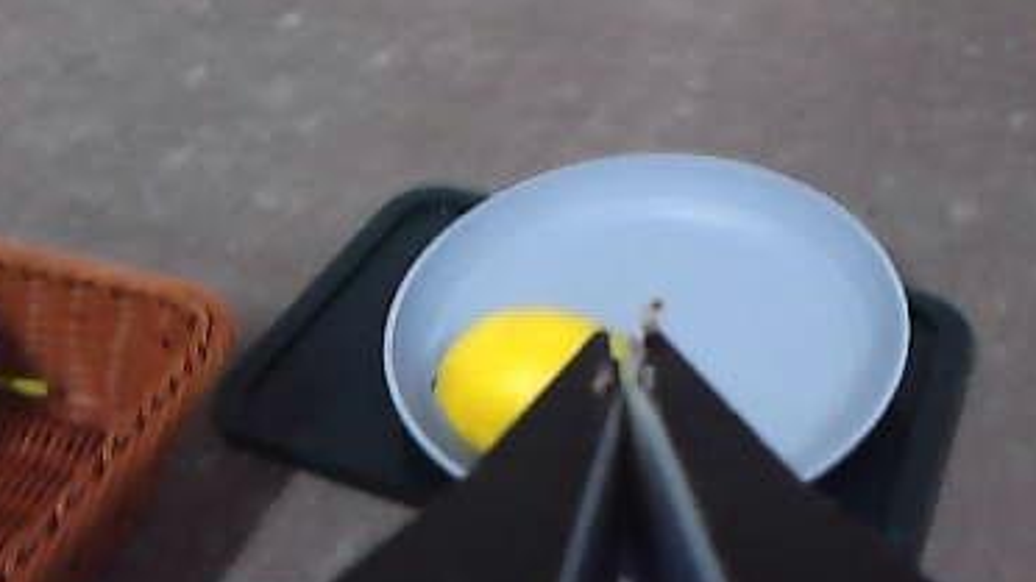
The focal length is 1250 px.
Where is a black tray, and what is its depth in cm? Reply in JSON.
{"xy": [304, 396], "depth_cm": 48.5}
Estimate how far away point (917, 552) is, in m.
0.42
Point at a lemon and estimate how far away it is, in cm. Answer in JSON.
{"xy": [513, 349], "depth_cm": 42.6}
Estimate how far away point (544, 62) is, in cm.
69.2
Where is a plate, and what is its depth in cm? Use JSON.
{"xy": [786, 304], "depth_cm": 50.2}
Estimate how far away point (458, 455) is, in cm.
43.5
